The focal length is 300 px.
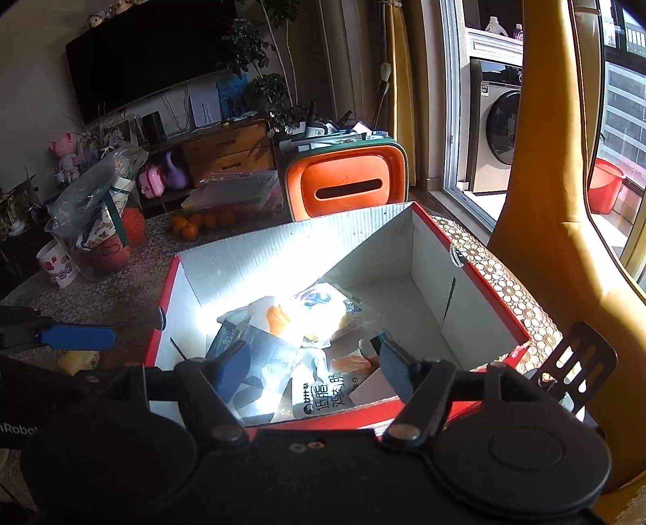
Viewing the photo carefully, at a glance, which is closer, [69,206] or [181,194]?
[69,206]

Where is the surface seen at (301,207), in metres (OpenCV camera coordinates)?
(-0.022, -0.099, 0.430)

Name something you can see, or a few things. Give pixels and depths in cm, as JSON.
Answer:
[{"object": "bag", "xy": [258, 355], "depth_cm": 22.6}, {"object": "mug", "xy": [58, 265], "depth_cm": 47.5}, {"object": "box", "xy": [484, 282], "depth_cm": 21.1}, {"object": "yellow chair", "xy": [537, 201], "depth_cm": 43.3}]

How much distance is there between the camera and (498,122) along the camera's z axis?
130.9 cm

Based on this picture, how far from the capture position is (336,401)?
0.26 m

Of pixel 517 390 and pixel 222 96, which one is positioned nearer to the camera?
pixel 517 390

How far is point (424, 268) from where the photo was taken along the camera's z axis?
331mm

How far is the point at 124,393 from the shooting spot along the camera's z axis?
0.07 meters

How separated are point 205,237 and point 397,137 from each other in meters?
1.26

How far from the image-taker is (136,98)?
142.2 cm

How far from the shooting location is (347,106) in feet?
4.88

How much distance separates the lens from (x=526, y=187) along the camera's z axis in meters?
0.45

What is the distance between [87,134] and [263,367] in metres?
2.27

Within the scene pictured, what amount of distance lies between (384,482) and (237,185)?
2.017 feet

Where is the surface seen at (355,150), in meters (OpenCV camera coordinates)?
(0.053, -0.173, 0.389)

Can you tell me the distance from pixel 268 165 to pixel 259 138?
177mm

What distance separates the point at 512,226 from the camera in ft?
1.68

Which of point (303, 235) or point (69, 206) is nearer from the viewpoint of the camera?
point (303, 235)
